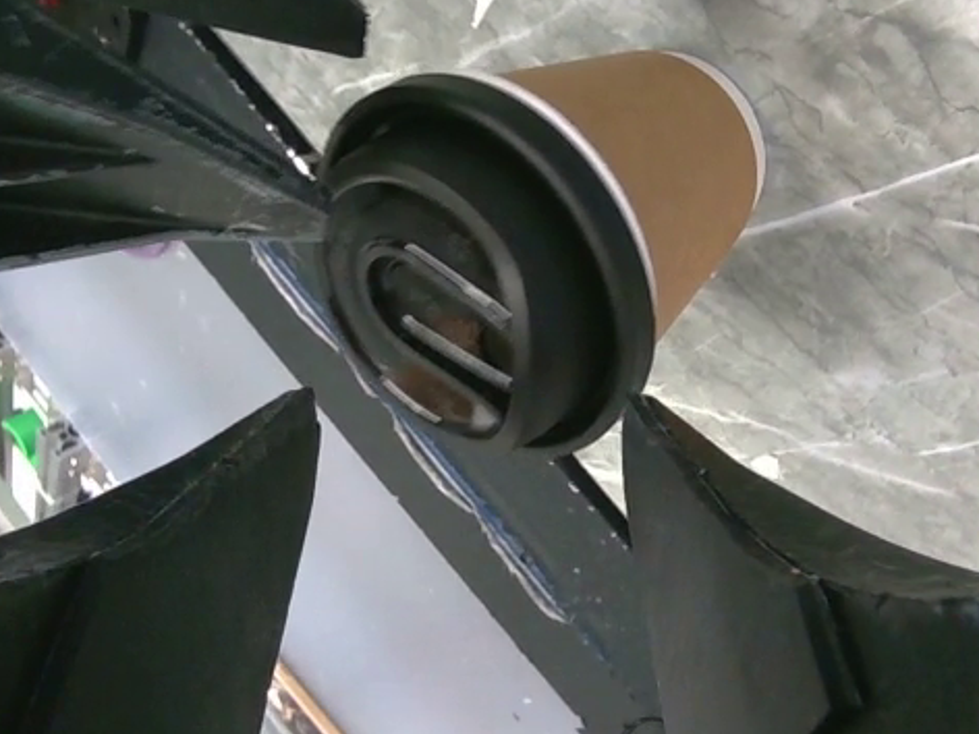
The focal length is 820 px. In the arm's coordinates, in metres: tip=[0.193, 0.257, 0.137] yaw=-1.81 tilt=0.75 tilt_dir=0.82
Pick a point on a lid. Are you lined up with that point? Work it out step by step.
Lid: pixel (480, 295)
Where the gripper would land if lowered vertically: (510, 379)
Offset right in the picture: about -0.010 m
Offset up in the picture: about 0.014 m
Picture right, in the arm's axes = (cos(yaw), sin(yaw)) = (cos(-1.81), sin(-1.81)) = (-0.237, -0.972)
Picture up, in the arm's axes = (-sin(yaw), cos(yaw)) = (0.972, -0.237)
Move = offset right * picture right + offset up * picture up = -0.010 * (-0.237, -0.972) + 0.014 * (0.972, -0.237) = (0.016, 0.006) m
Target = tip + move = (0.193, 0.257) + (0.016, 0.006) = (0.209, 0.263) m
Distance to move = sqrt(0.016^2 + 0.006^2) = 0.017 m
Lined up (within 0.02 m)? 0.017 < 0.02, so yes
